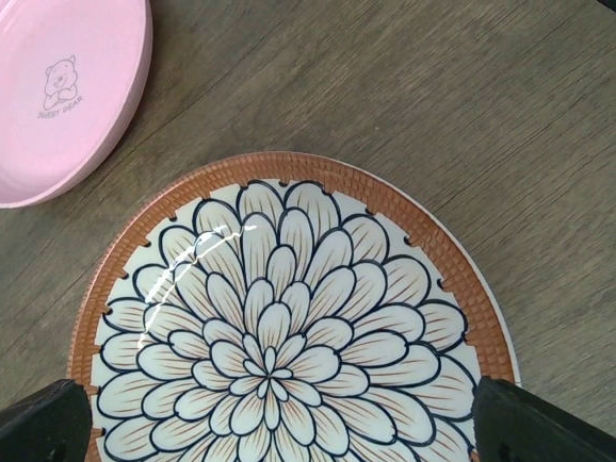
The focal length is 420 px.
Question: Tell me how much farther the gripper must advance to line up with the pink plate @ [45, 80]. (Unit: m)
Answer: 0.261 m

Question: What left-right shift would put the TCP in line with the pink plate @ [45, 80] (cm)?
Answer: 17.6 cm to the left

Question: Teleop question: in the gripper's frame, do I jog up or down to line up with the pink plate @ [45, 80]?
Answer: up

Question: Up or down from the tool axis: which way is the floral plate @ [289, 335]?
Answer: down

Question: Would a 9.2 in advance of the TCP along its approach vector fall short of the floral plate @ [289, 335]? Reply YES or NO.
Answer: NO

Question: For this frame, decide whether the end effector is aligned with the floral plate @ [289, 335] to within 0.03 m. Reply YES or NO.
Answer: NO

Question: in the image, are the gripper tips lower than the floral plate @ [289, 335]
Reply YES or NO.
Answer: YES

